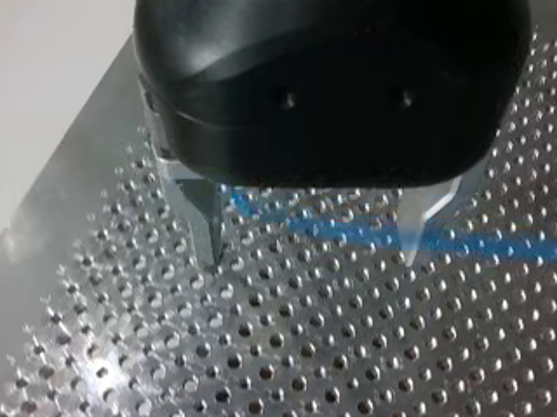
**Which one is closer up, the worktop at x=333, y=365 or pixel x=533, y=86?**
That's the worktop at x=333, y=365.

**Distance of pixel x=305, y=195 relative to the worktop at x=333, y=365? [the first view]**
Close to 4.7 inches.

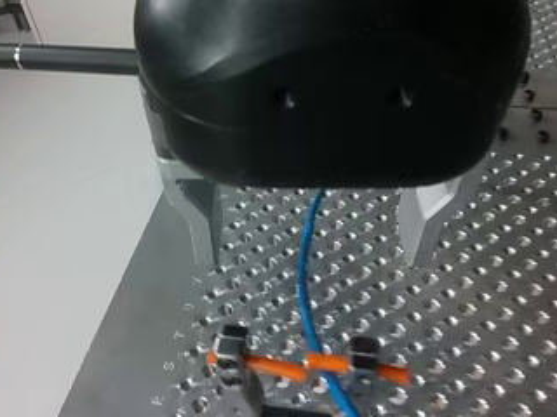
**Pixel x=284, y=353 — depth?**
Close to 11.8 inches.

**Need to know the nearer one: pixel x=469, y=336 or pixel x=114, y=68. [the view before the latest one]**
Pixel x=469, y=336, by the look of it.

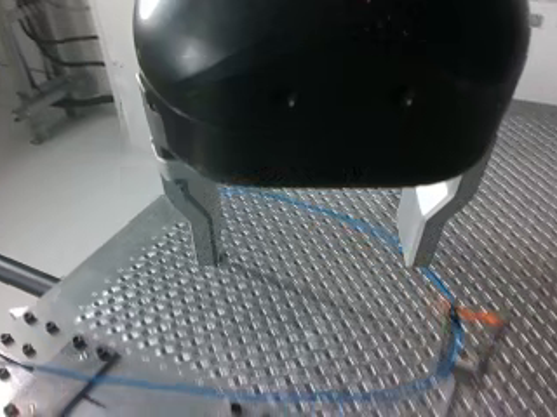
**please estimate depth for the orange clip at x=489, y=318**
Roughly 19.8 inches.

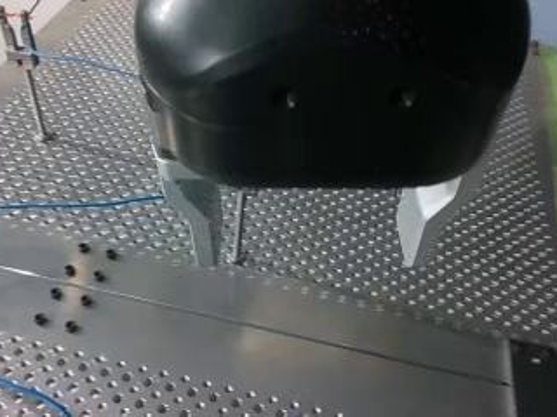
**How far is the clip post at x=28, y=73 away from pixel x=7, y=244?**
approx 7.7 inches

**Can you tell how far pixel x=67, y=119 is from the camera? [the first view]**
The depth is 15.8 inches.

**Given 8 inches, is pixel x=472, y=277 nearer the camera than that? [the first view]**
no

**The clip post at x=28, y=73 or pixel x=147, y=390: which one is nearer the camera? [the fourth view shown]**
Pixel x=147, y=390, by the look of it.

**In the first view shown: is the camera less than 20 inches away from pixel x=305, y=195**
yes

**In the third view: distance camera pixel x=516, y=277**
Around 21.4 inches.

